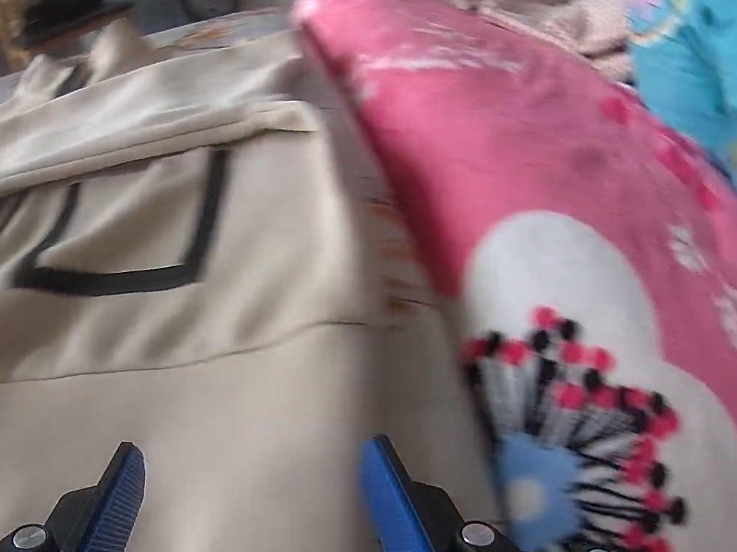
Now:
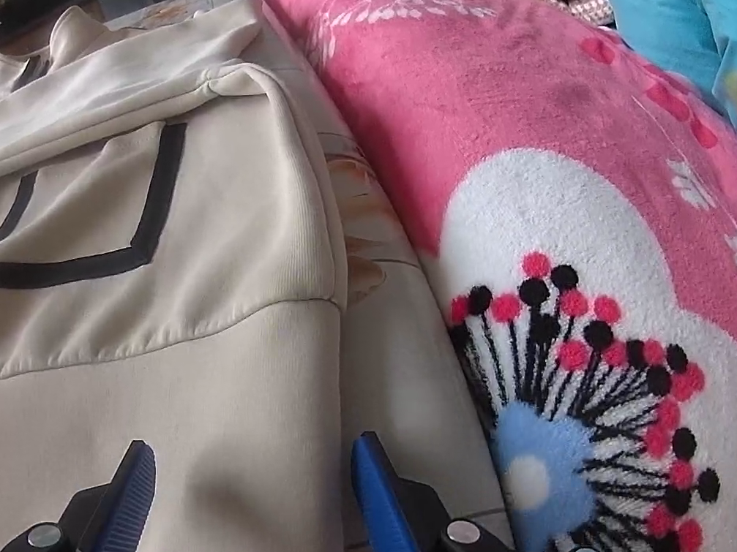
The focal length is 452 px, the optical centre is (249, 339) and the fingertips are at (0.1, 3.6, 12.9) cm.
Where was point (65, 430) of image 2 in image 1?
[115, 430]
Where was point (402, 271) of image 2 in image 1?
[427, 312]
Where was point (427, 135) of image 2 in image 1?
[455, 189]
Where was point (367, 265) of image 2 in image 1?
[398, 302]
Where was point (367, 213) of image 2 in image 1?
[398, 256]
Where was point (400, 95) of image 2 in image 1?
[433, 147]
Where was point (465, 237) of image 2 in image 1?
[484, 287]
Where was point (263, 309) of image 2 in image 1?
[309, 329]
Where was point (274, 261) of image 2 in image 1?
[320, 287]
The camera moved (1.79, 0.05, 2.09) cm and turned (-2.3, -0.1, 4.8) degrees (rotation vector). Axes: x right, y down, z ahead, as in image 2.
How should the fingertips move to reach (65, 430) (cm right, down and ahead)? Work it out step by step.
Match in image 1: (115, 430)
Lens distortion: too large to triangulate
Depth by eye: about 15.6 cm
Right of the camera: about -6.9 cm
Down from the camera: about 3.4 cm
Offset = (right, down, depth) - fingertips = (-6.9, 3.4, 15.6) - (0.1, 3.6, 12.9) = (-7.0, -0.2, 2.7) cm
Between the fingers? no
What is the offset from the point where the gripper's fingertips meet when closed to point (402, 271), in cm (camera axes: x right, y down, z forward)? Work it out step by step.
Match in image 1: (427, 312)
Lens distortion: too large to triangulate
Depth by eye: about 16.2 cm
Right of the camera: about 5.8 cm
Down from the camera: about -2.5 cm
Offset = (right, down, depth) - fingertips = (5.8, -2.5, 16.2) - (0.1, 3.6, 12.9) = (5.7, -6.1, 3.3) cm
Between the fingers? no
